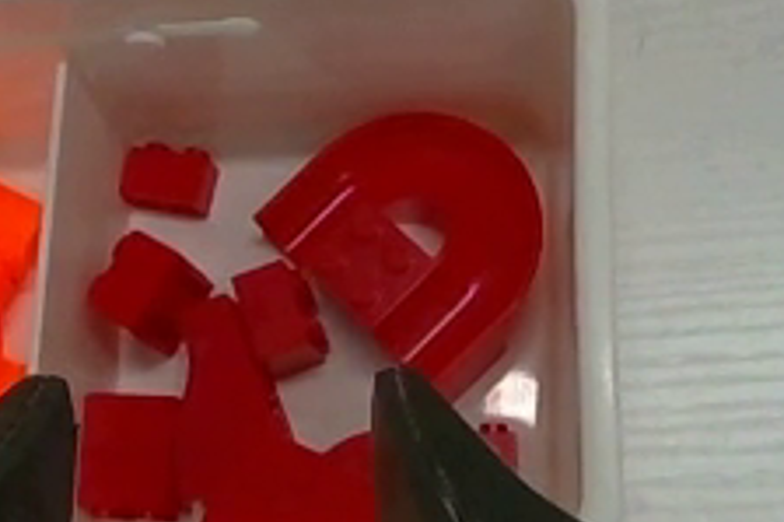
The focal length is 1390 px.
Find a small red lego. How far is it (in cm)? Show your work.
Position in the image: (274, 299)
Edges: (265, 268), (300, 371)
Size in pixels = sqrt((300 - 265)^2 + (371 - 268)^2) = 109 px
Physical size ≈ 1.9 cm
Depth = focal length * physical size / size in pixels = 1390 * 1.9 / 109 = 24.2 cm
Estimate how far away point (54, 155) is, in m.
0.231
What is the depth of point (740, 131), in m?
0.247
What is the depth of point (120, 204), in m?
0.257
